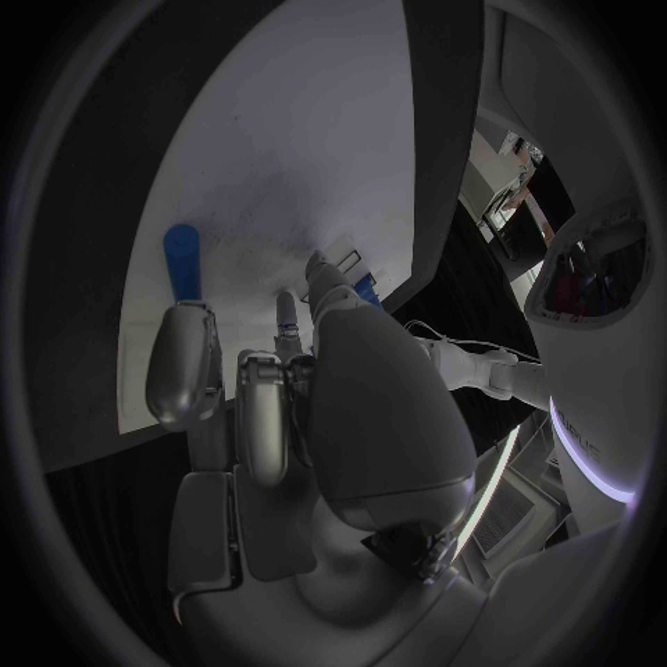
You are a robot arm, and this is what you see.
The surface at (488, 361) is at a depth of 17 in.
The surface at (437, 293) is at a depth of 47 in.
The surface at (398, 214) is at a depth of 5 in.
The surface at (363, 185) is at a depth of 4 in.
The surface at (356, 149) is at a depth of 3 in.
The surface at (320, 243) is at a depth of 5 in.
